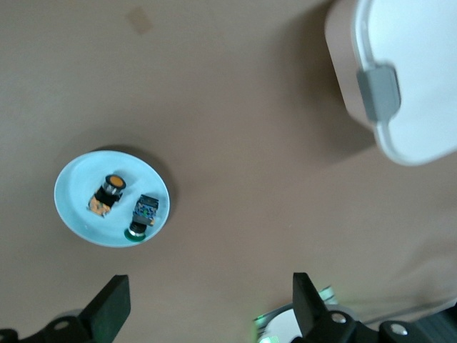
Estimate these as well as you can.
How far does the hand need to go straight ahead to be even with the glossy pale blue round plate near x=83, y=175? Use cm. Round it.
About 30 centimeters.

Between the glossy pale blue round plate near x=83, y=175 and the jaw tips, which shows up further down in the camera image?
The jaw tips.

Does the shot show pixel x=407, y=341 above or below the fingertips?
Below.

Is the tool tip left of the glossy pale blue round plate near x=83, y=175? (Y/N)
N.

